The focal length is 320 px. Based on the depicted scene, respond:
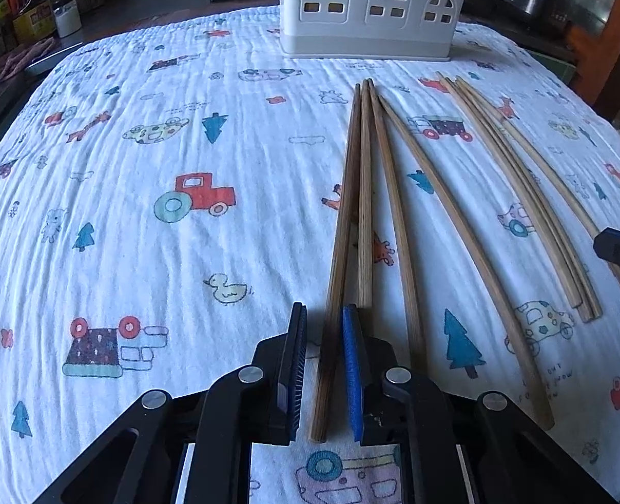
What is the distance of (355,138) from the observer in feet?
0.611

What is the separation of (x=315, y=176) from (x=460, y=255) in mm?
89

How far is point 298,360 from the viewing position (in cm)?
8.2

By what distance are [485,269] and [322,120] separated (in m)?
0.141

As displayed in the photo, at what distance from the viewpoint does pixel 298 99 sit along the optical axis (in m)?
0.218

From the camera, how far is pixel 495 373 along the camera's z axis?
0.116 meters

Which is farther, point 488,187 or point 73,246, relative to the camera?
point 488,187

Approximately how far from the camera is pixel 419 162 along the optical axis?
0.588ft

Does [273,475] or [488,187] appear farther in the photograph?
[488,187]

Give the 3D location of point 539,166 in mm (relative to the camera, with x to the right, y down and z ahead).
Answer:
(179, -65, 193)

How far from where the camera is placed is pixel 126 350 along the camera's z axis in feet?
0.382

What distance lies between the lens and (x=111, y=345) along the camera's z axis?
0.382ft

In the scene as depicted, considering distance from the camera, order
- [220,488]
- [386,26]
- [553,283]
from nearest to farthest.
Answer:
1. [220,488]
2. [553,283]
3. [386,26]

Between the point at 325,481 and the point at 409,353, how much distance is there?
6.2cm

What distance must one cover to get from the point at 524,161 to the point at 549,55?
0.883 m

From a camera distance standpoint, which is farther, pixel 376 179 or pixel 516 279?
pixel 376 179

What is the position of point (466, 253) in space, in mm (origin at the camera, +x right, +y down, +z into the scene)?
(80, 1, 149)

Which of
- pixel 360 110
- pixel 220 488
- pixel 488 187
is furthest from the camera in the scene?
pixel 360 110

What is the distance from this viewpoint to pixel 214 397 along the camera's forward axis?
64mm

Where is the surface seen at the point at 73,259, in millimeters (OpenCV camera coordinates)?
(-129, 6, 138)

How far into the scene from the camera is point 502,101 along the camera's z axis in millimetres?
244

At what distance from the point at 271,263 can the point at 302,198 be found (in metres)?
0.042

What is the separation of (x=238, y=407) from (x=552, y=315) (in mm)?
156
